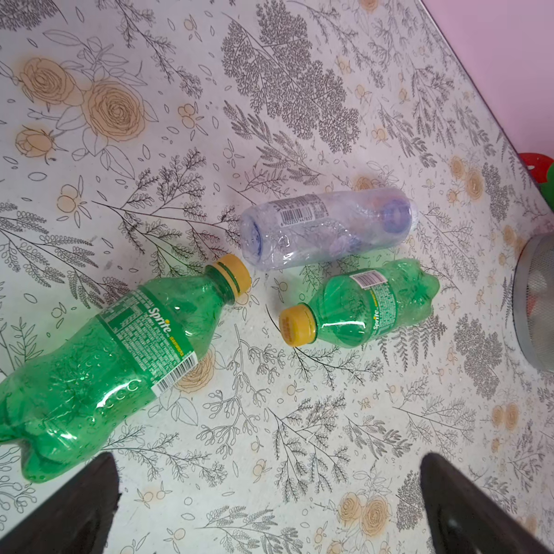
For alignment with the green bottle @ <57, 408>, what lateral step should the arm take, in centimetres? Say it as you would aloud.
Left by eleven centimetres.
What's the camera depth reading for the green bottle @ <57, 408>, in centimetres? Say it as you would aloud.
Sixteen centimetres.
